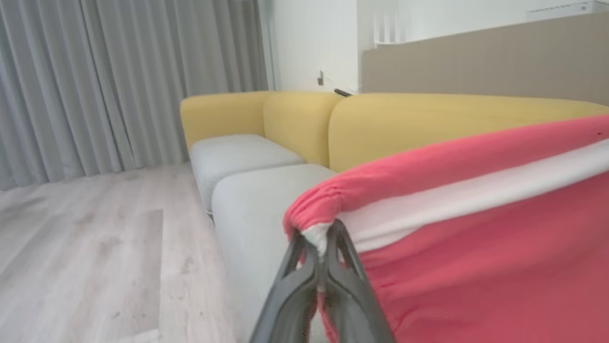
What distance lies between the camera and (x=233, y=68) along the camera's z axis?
3.390 metres

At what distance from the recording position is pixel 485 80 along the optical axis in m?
1.089

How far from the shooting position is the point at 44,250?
63.86 inches

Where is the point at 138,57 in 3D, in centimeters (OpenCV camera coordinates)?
(-152.4, -104.5, 304.4)

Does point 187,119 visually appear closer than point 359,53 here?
No

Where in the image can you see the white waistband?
(506, 190)

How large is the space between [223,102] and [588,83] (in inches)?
93.61

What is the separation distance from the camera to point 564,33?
83.4 centimetres

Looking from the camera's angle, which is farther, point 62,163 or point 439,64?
point 62,163

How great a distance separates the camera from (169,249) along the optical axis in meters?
1.548

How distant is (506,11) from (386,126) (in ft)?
2.219

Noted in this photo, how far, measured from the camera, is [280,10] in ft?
9.164

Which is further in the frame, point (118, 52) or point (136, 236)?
point (118, 52)

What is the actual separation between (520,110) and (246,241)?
0.765m

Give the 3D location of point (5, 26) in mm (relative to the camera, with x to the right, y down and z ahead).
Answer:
(-2409, -1167, 2629)

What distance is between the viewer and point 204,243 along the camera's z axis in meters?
1.574

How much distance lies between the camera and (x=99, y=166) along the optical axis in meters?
3.071

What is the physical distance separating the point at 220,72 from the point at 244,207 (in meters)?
2.605
